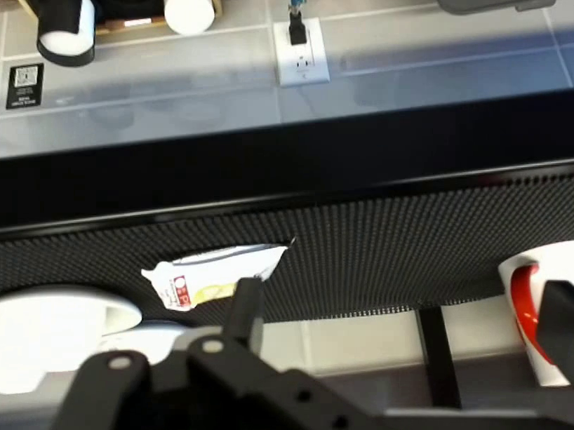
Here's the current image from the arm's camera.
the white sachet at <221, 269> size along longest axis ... 8.1 cm
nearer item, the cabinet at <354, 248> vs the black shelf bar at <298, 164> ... The black shelf bar
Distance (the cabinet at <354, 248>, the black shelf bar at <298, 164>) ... 10.3 cm
